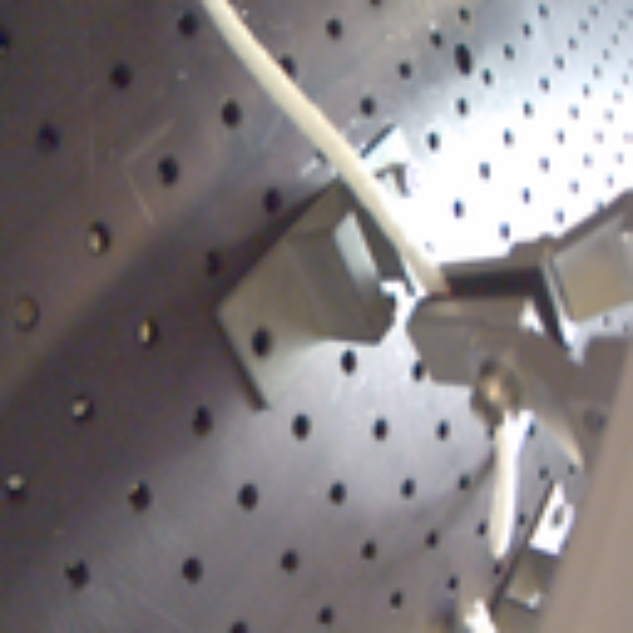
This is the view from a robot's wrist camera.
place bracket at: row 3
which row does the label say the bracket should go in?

row 3

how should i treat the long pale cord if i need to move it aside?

gently, without yanking or kinking it

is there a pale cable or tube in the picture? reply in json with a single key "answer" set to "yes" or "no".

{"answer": "yes"}

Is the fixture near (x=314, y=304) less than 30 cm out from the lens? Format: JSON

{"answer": true}

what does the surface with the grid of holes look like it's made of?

it looks like it's made of metal.

